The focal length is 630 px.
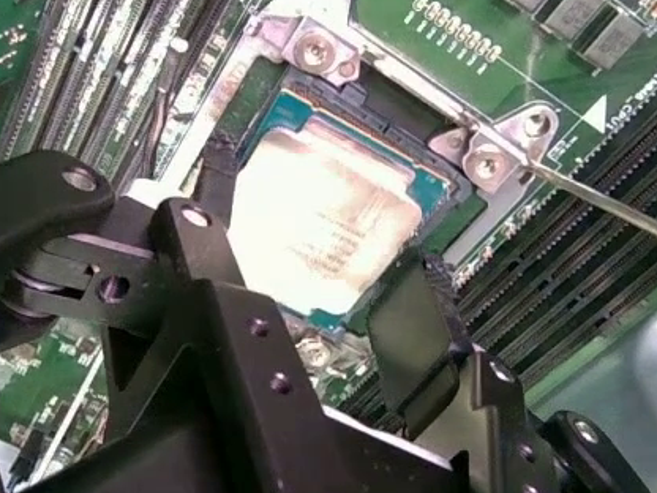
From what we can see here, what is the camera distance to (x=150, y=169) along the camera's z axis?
15.3 centimetres

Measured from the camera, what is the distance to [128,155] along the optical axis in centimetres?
15.1

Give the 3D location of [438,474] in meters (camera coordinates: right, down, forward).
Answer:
(0.016, 0.033, 0.090)

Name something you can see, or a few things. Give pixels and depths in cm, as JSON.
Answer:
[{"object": "cpu", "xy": [318, 225], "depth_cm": 15.3}]

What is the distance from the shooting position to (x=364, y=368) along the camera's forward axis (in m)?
0.186

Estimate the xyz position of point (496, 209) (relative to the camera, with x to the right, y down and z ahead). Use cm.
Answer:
(4.1, -0.9, 15.8)

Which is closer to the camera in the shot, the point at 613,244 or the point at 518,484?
the point at 518,484

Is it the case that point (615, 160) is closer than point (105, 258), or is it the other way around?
point (105, 258)

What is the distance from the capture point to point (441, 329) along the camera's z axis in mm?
125

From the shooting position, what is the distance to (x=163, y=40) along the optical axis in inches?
5.36

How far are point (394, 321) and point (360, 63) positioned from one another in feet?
0.187

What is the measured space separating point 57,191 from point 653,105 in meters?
0.125

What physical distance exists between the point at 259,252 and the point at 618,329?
100mm

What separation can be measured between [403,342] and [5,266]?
0.082 m

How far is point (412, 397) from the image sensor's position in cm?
12.3

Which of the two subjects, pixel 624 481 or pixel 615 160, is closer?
pixel 624 481

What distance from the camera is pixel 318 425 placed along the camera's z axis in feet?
0.239

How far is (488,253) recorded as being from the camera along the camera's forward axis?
0.540ft
